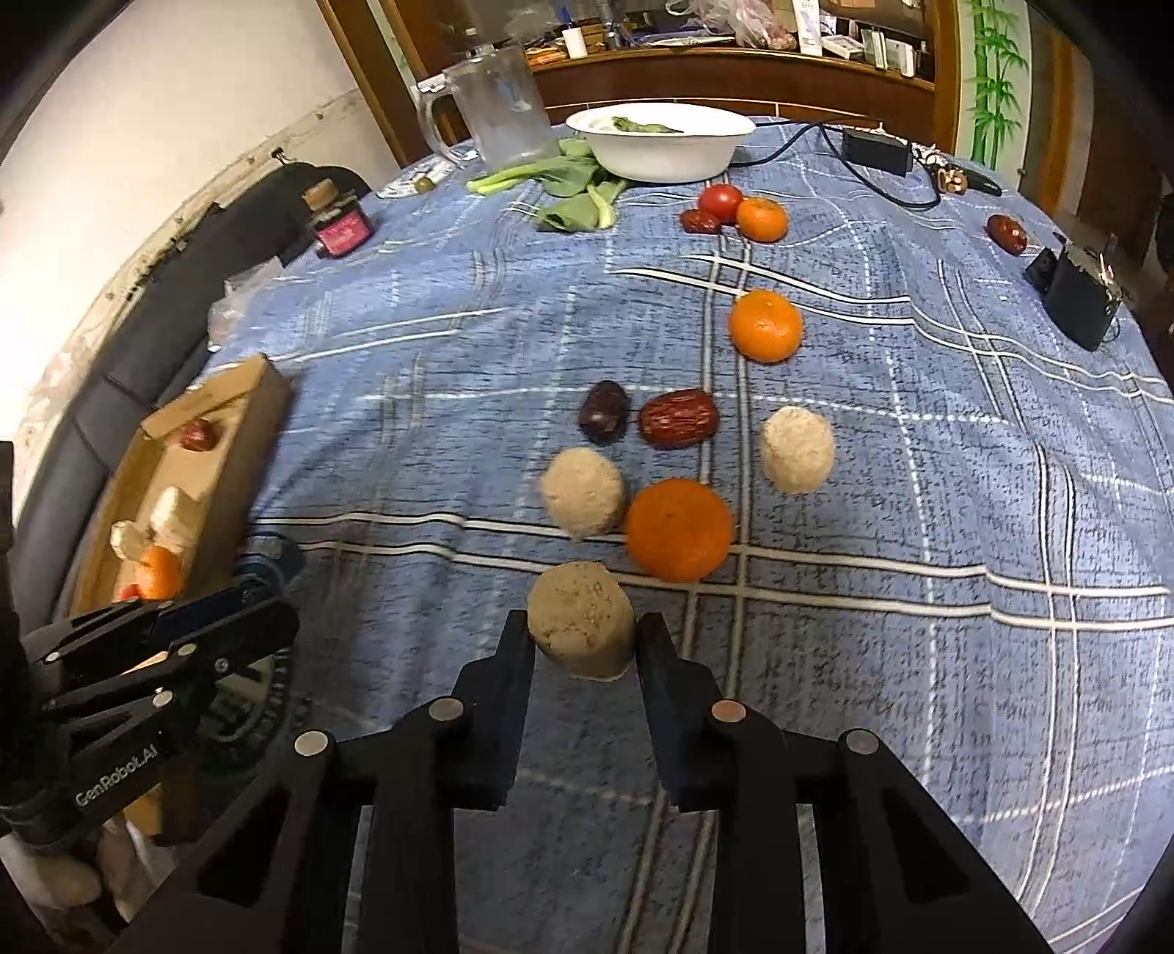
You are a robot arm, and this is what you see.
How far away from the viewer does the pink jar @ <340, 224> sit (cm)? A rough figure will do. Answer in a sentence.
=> The distance from the camera to the pink jar @ <340, 224> is 35 cm.
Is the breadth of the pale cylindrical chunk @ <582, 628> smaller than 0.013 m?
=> nope
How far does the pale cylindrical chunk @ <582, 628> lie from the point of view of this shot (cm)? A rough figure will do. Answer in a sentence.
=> From the viewpoint of this photo, the pale cylindrical chunk @ <582, 628> is 10 cm away.
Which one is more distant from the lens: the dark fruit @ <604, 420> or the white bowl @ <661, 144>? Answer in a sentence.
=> Measured from the camera, the farther of the dark fruit @ <604, 420> and the white bowl @ <661, 144> is the white bowl.
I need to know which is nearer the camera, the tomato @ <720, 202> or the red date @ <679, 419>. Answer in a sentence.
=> Comparing the tomato @ <720, 202> and the red date @ <679, 419>, the smaller distance from the camera belongs to the red date.
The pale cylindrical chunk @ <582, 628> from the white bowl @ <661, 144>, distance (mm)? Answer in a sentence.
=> distance from the pale cylindrical chunk @ <582, 628> to the white bowl @ <661, 144> is roughly 317 mm
